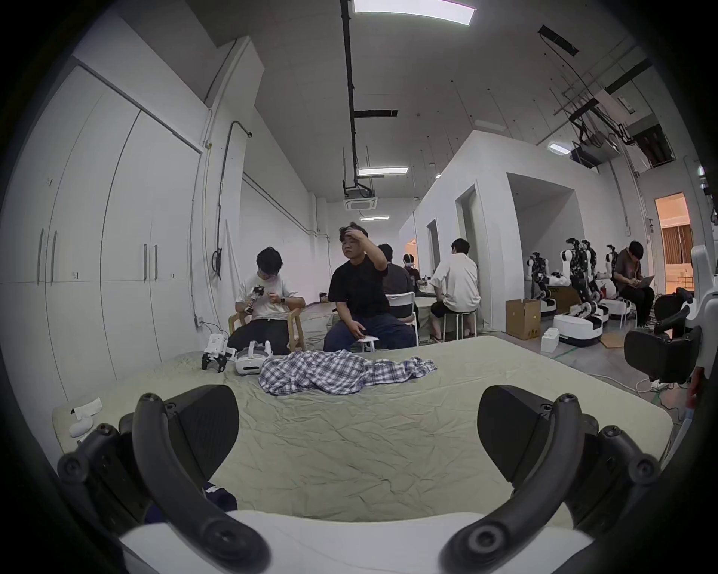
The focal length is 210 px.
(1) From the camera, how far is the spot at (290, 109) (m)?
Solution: Roughly 3.89m.
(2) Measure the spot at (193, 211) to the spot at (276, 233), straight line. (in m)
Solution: Roughly 4.03m.
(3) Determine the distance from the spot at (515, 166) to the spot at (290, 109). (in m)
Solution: Roughly 5.12m.
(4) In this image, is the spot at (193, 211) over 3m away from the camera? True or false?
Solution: False.
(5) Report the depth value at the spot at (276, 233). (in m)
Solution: Roughly 5.49m.
